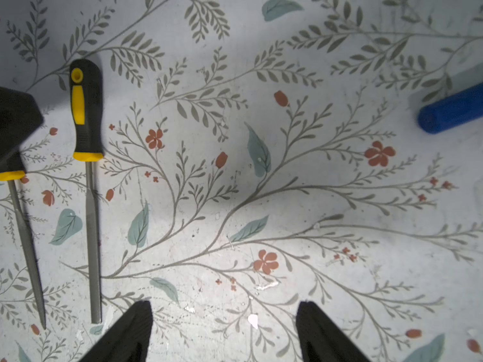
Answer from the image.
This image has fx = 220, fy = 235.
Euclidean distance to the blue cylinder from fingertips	15.2 centimeters
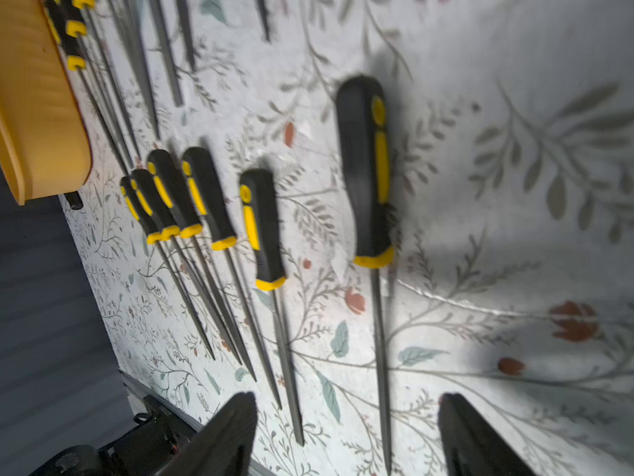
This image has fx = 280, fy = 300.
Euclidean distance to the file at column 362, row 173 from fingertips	7.4 centimeters
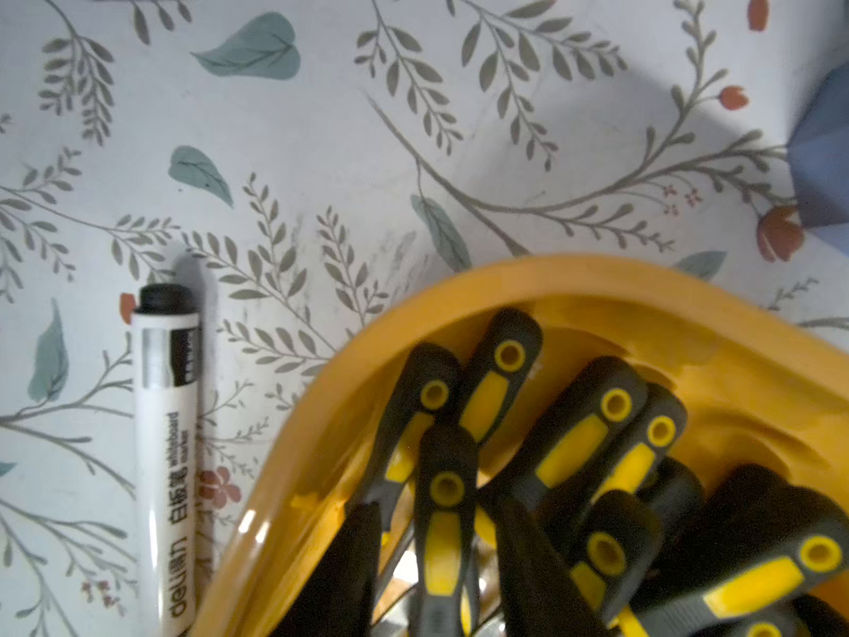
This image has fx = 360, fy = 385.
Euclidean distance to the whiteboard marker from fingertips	8.3 centimeters
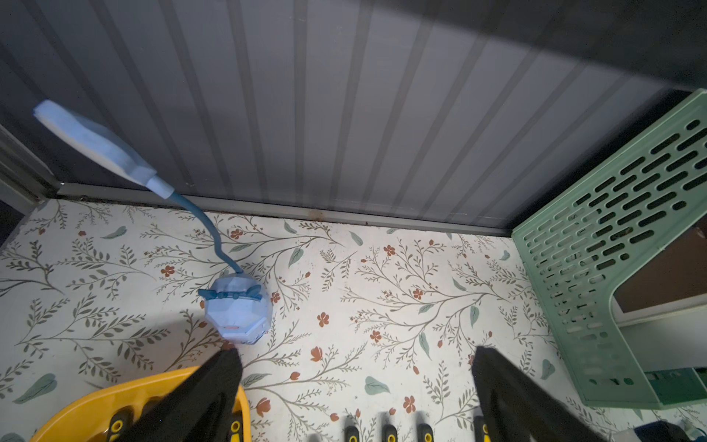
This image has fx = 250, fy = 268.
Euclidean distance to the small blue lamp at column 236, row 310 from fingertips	17.8 centimeters
